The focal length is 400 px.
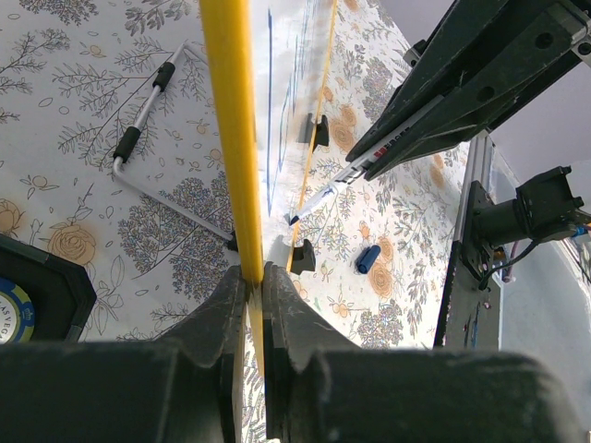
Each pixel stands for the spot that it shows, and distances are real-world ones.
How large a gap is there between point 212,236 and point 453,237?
41.8cm

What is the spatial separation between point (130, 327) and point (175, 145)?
14.3 cm

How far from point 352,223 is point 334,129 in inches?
4.64

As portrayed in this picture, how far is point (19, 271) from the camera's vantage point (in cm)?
16.5

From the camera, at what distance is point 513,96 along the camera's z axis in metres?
0.224

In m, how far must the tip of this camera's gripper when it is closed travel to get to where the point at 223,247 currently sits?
0.162

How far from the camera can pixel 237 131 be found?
70 mm

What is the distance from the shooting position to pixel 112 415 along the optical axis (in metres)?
0.030

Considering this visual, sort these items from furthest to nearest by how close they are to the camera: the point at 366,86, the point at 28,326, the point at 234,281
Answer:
1. the point at 366,86
2. the point at 28,326
3. the point at 234,281

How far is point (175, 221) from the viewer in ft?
0.929

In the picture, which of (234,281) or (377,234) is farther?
(377,234)

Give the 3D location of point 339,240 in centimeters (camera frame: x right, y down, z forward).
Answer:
(4.4, 1.9, 40.9)

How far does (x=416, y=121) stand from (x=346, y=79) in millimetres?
325

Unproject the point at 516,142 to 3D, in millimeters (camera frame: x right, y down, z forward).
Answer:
(467, -167, 876)

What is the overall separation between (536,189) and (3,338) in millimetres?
625

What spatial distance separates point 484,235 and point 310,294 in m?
0.398

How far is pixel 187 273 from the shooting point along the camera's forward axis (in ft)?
0.907

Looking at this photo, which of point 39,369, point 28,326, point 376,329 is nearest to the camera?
point 39,369

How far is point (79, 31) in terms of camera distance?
278 millimetres

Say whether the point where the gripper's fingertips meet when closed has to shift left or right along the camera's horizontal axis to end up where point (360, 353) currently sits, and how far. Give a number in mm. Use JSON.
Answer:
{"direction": "right", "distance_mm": 19}

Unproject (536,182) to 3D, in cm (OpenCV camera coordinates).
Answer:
(33.3, -5.5, 57.6)

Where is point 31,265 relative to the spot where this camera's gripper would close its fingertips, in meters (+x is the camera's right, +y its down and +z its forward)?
(-0.104, -0.001, 0.019)

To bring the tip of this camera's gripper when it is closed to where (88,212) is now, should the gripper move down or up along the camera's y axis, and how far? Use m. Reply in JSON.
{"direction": "up", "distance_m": 0.026}

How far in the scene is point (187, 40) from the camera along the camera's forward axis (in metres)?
0.352

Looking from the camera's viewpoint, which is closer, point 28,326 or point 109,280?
point 28,326

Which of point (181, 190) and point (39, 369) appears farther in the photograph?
point (181, 190)

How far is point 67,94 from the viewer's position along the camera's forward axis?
25.6cm
